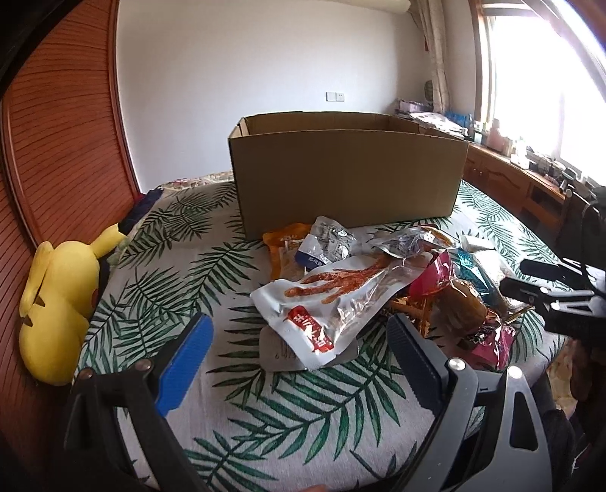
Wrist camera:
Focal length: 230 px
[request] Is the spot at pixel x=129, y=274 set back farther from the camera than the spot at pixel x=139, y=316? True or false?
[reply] True
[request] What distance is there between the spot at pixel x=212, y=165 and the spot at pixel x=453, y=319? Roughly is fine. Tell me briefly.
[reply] About 217 cm apart.
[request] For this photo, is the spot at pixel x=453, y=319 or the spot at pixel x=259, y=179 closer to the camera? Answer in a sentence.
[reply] The spot at pixel x=453, y=319 is closest.
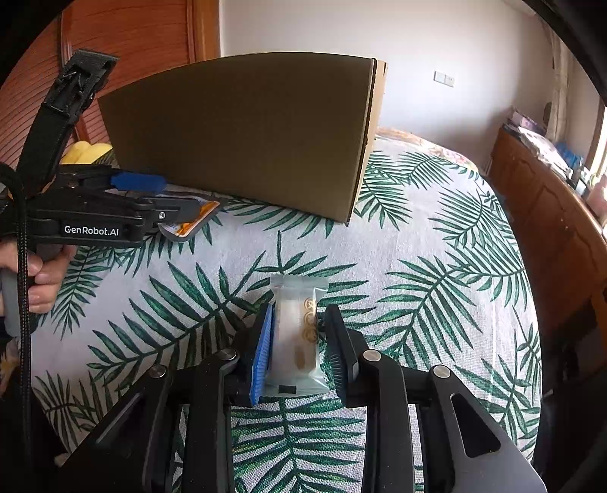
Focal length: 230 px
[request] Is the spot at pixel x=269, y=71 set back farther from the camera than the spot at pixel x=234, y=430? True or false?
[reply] True
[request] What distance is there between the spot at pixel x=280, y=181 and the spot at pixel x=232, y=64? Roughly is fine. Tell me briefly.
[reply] About 10 cm apart.
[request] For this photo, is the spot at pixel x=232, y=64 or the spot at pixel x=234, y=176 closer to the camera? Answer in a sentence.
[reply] The spot at pixel x=232, y=64 is closest.
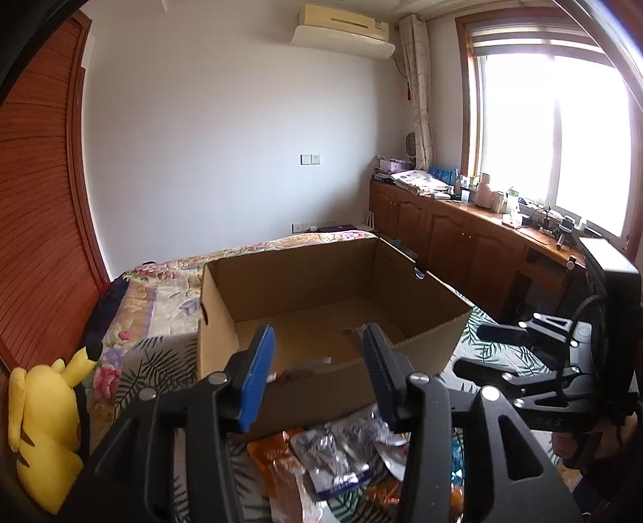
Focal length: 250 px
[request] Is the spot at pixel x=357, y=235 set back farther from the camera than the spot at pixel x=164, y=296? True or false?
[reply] True
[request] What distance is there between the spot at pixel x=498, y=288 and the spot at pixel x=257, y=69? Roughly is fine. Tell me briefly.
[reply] About 226 cm apart.
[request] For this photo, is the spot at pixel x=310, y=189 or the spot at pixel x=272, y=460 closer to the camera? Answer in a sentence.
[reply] The spot at pixel x=272, y=460 is closest.
